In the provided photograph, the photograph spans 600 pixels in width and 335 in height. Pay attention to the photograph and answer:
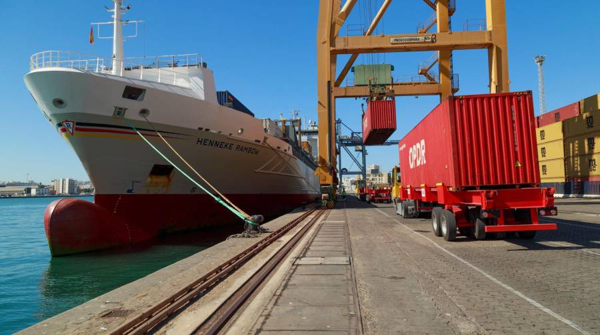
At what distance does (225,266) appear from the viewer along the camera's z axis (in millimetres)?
7016

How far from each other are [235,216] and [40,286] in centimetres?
1107

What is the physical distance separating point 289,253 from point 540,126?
1844 inches

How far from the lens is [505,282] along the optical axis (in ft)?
19.0

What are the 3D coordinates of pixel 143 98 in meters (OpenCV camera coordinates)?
(-5.89, -2.59, 13.52)

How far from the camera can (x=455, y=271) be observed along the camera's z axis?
6.61m

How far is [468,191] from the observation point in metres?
9.49

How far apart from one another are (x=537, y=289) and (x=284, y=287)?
3.81m

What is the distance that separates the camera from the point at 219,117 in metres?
16.4

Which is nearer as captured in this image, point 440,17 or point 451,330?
point 451,330

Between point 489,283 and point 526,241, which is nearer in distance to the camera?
point 489,283

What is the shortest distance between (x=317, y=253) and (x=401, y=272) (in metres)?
2.47

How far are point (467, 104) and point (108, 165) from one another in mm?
12213

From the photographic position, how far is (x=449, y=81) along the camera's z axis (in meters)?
25.9

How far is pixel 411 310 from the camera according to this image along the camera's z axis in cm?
450

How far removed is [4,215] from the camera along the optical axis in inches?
1863

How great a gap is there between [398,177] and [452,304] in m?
17.2

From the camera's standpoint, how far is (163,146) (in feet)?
47.3

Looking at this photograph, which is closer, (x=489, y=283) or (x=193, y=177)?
(x=489, y=283)

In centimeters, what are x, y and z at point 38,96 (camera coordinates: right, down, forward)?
(-923, -251, 1272)

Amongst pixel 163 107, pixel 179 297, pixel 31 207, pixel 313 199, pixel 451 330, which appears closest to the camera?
pixel 451 330

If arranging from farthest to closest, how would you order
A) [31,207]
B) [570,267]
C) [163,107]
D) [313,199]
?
[31,207] > [313,199] > [163,107] > [570,267]

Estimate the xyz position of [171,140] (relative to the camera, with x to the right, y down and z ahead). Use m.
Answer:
(-5.22, -1.09, 14.58)
